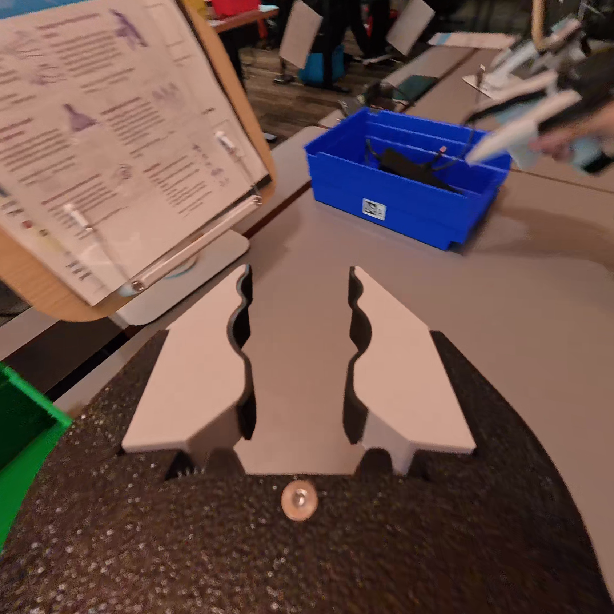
what is distance of the spot at 79,333 to the camera Answer: approximately 40.2 cm
what is distance of the spot at 395,505 to the camera Answer: approximately 5.1 cm
what is distance of the table at 481,328 to the camera Answer: approximately 38.2 cm
